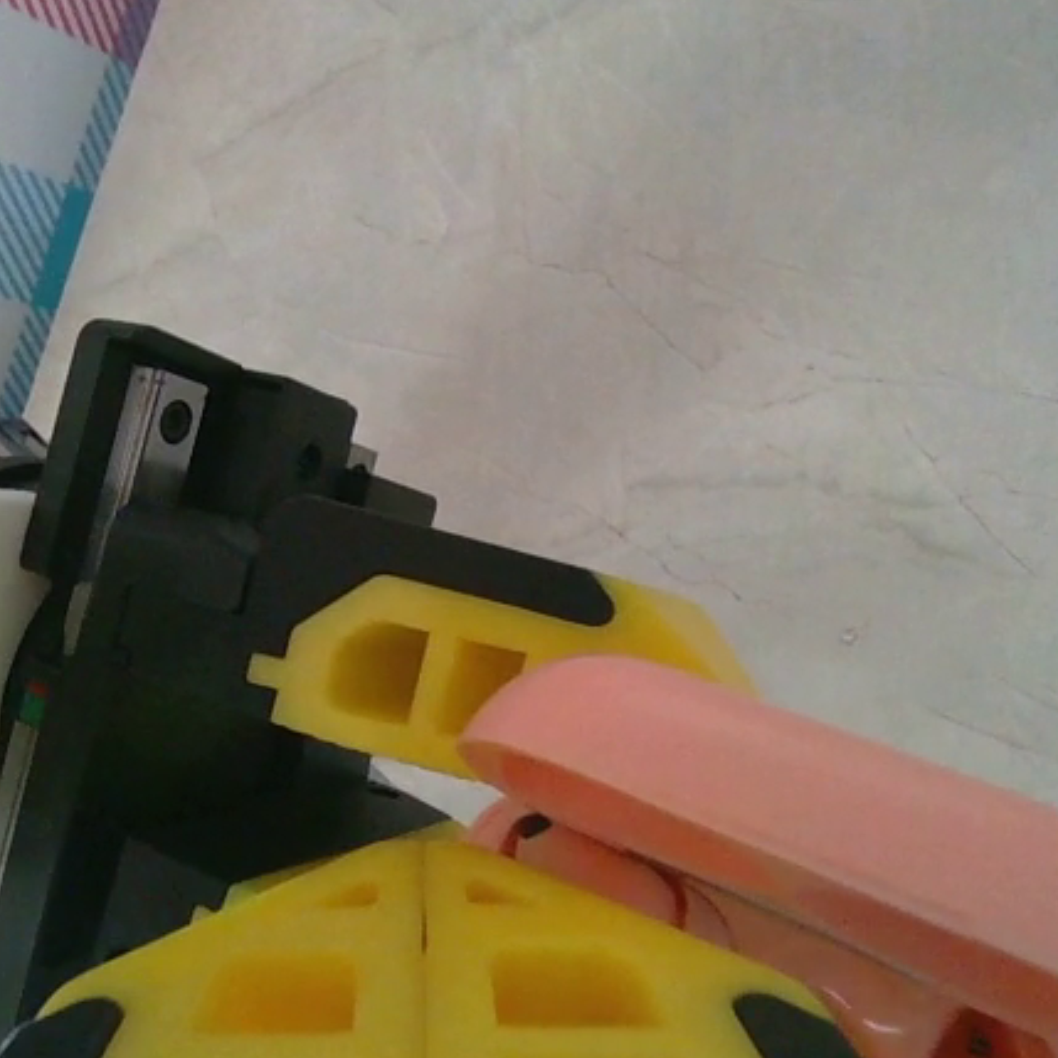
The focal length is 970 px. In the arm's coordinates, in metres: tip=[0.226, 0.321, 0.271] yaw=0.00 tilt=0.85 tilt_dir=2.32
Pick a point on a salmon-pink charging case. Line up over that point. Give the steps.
Salmon-pink charging case: at (987, 943)
Going straight down, the gripper lands at: (939, 719)
Error right in the picture ≈ 0.047 m
Error up in the picture ≈ 0.002 m
Picture right, in the arm's axes = (cos(yaw), sin(yaw)) = (cos(0.00), sin(0.00)) = (1.000, 0.000)
Picture up, in the arm's axes = (-sin(yaw), cos(yaw)) = (0.000, 1.000)
Move = error right · picture right + error up · picture up = 0.047 · (1.000, 0.000) + 0.002 · (0.000, 1.000) = (0.047, 0.002) m
New position = tip + move = (0.226, 0.321) + (0.047, 0.002) = (0.273, 0.323) m
Length of the move = √(0.047² + 0.002²) = 0.047 m
Lined up before the move (within 0.02 m)? 0.047 ≥ 0.02, so no
